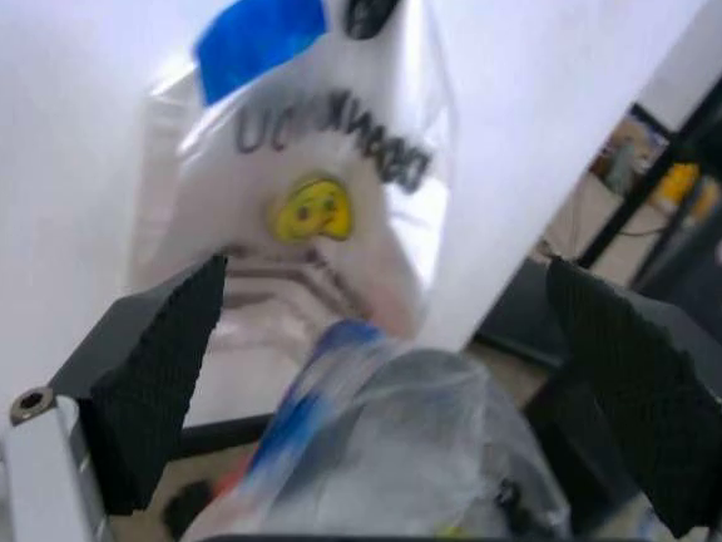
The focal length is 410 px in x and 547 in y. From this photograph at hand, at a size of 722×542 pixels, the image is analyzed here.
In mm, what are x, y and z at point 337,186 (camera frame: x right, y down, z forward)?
(-23, -66, 427)

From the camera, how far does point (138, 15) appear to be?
27.2cm

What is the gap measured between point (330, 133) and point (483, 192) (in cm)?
26.9

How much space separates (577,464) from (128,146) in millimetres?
852

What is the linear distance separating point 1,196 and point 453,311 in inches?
24.67

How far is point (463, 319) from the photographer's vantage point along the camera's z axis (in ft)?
2.518

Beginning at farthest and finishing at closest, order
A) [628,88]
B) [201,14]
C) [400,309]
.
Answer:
[628,88] > [400,309] > [201,14]

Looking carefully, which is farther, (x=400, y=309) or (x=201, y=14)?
(x=400, y=309)

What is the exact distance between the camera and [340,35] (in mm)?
332

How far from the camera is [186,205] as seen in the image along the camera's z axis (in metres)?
0.336

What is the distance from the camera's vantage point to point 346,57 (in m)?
0.349

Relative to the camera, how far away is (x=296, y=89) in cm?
32.8

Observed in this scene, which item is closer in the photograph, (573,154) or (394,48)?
(394,48)

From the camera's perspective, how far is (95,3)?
25.7cm

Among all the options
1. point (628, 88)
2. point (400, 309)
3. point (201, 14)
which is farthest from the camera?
point (628, 88)

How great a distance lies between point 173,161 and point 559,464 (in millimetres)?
827

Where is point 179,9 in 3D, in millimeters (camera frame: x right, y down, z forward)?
(-127, -138, 281)

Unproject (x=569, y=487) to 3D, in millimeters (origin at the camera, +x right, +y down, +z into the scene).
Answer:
(416, 322, 810)

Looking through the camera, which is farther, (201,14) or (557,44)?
(557,44)

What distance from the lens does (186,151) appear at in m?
0.285

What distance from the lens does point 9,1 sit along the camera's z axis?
23.8 centimetres

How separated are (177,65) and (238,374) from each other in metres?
0.333

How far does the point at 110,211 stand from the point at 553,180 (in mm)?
603
